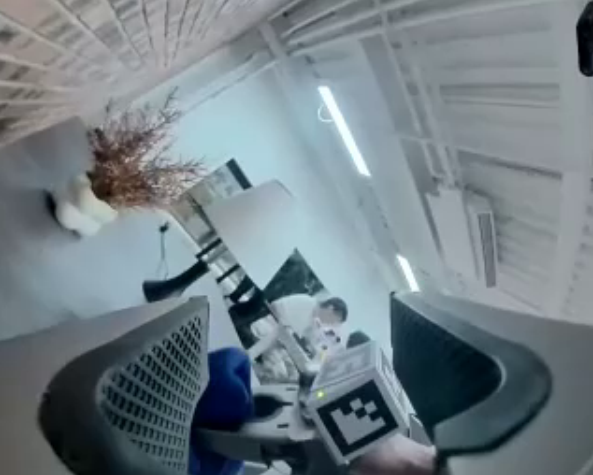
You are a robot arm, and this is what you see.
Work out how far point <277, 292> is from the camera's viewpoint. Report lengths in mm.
2531 mm.
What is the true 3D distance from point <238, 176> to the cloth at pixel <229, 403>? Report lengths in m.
3.633 m.
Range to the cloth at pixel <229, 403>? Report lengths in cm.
25.2 cm.
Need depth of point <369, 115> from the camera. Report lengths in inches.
115.2 in.
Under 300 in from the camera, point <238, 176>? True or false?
True.
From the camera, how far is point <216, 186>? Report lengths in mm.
3653 mm.
